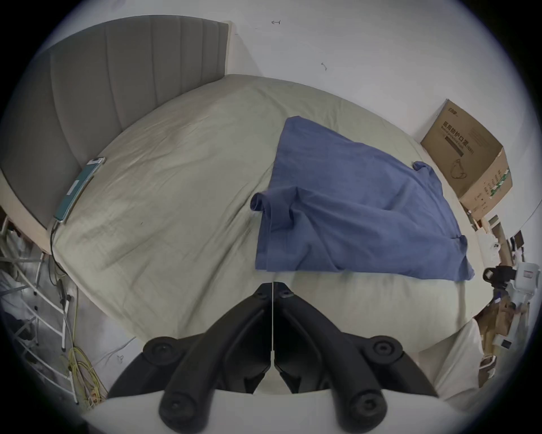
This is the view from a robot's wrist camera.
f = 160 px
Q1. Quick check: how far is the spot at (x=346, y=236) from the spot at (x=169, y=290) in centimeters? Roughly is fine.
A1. It comes to 21 cm.

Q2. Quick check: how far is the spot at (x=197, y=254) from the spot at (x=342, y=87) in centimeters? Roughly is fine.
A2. It comes to 113 cm.

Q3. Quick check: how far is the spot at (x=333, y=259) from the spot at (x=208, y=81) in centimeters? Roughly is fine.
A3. It comes to 90 cm.

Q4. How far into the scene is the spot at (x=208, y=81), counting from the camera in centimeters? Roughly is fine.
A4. Somewhere near 56 cm.

